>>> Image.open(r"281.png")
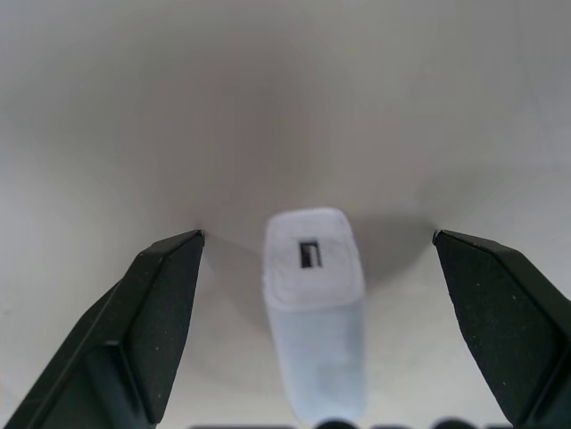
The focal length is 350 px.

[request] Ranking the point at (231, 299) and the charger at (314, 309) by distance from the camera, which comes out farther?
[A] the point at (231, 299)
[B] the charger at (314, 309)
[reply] A
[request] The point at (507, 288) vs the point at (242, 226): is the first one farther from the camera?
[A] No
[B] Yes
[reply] A
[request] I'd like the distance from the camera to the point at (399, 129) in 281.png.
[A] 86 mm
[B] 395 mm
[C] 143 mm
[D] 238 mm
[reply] A
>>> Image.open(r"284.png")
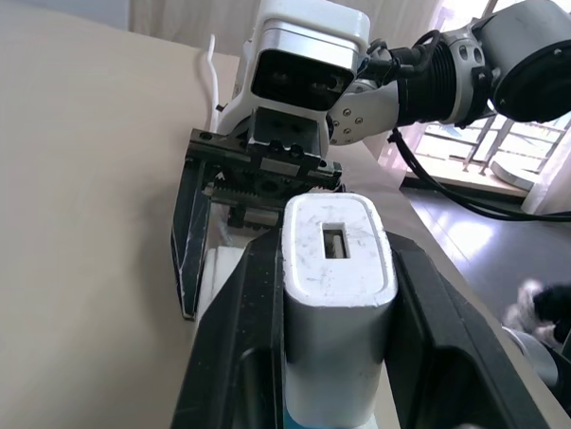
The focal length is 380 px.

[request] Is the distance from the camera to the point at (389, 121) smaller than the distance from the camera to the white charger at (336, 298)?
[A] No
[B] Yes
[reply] A
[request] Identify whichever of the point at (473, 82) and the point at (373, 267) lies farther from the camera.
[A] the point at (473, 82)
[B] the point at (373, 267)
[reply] A
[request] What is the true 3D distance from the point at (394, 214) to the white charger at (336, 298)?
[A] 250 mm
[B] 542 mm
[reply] A
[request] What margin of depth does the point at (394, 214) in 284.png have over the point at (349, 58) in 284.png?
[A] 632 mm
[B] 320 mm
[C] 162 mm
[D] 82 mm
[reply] C
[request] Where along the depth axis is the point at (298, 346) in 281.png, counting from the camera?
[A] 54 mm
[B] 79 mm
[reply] B
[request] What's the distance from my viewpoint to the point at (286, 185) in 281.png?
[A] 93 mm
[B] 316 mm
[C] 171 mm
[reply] A
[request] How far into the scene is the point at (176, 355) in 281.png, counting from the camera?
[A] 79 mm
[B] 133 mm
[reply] A
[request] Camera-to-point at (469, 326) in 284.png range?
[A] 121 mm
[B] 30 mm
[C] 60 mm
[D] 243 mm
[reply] C
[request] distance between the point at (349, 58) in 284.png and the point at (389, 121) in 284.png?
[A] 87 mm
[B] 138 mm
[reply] B
